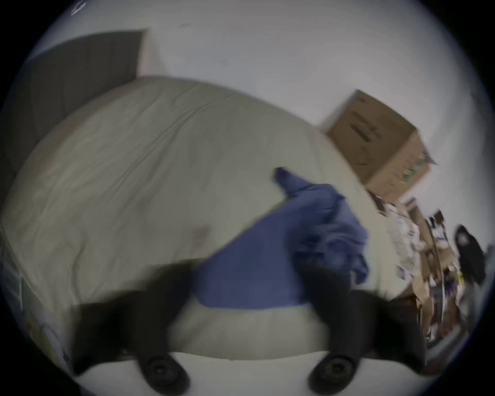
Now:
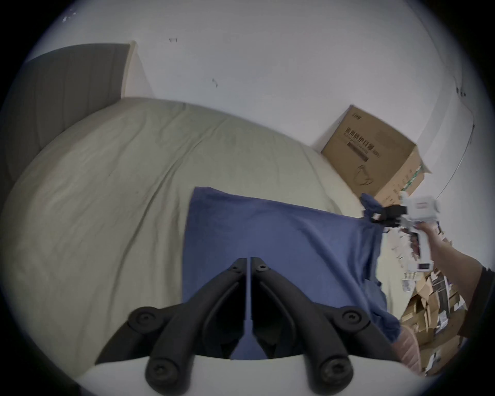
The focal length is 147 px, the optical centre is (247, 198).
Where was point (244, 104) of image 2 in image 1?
[252, 83]
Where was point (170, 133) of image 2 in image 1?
[182, 100]
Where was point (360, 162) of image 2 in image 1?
[361, 143]
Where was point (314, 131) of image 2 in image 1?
[319, 112]
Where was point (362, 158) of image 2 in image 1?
[364, 139]
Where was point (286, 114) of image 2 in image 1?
[291, 94]
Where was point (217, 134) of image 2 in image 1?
[222, 103]
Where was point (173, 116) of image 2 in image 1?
[185, 89]
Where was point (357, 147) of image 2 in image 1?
[360, 129]
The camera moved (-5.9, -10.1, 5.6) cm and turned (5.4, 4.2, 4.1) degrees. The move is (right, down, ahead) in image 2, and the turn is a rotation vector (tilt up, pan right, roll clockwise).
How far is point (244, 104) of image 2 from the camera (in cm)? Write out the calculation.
Same point in image 1: (252, 83)
Lens distortion: too large to triangulate
Depth by eye ≈ 76.1 cm
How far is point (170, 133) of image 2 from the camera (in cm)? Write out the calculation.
Same point in image 1: (182, 100)
Lens distortion: too large to triangulate
Depth by eye ≈ 36.8 cm
